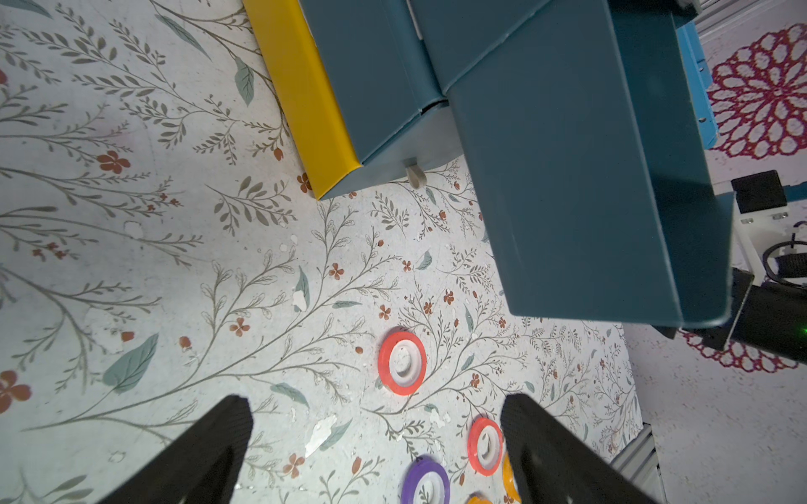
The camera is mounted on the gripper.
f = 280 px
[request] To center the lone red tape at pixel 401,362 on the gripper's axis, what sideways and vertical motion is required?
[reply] right by 17 mm, down by 128 mm
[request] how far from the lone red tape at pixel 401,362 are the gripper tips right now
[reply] 188 mm
